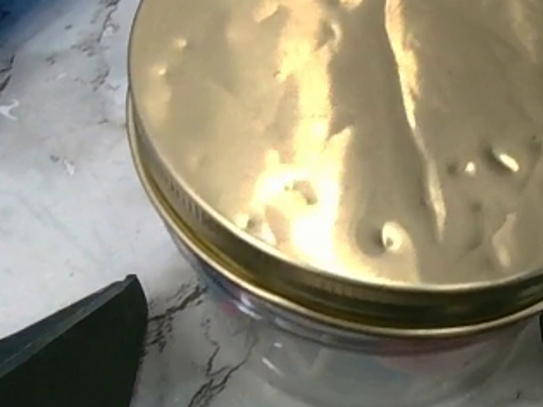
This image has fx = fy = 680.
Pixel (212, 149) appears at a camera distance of 0.092 m.
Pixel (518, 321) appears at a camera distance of 0.089 m.
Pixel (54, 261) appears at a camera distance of 0.169 m.
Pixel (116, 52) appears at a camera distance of 0.197 m.
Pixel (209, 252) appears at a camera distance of 0.093 m.
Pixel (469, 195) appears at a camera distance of 0.088 m.
